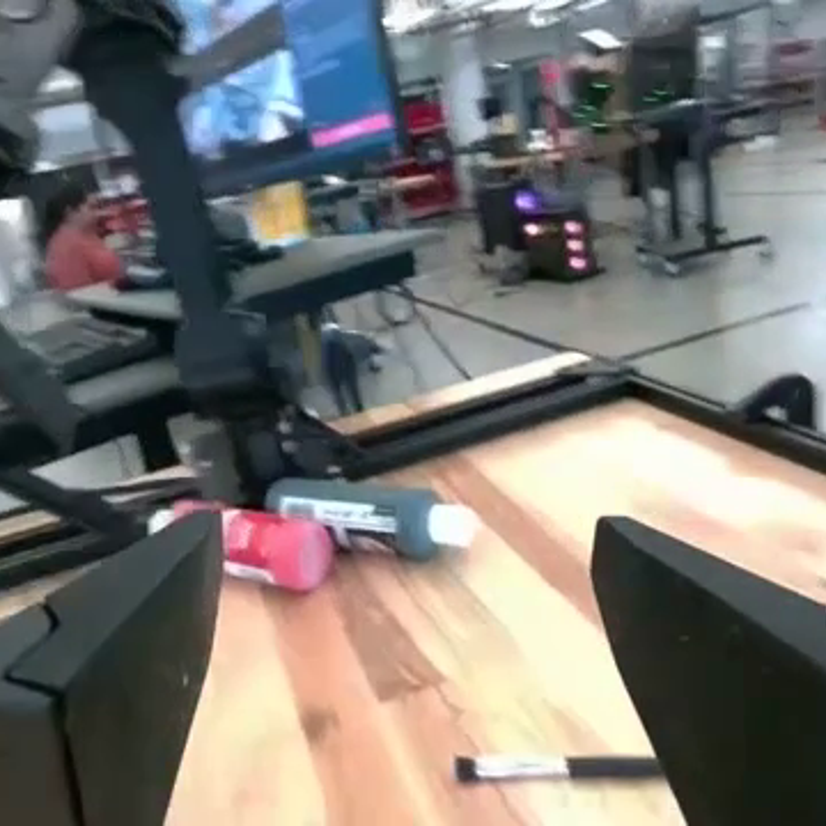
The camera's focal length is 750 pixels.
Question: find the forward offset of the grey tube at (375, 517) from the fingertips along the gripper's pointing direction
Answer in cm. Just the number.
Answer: 37.6

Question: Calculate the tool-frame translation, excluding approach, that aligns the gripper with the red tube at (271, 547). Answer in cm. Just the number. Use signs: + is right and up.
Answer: (-5.9, -21.1)

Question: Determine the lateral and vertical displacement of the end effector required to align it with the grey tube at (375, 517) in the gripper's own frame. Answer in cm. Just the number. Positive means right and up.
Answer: (1.4, -19.8)

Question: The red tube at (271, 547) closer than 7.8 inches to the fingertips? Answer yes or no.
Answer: no

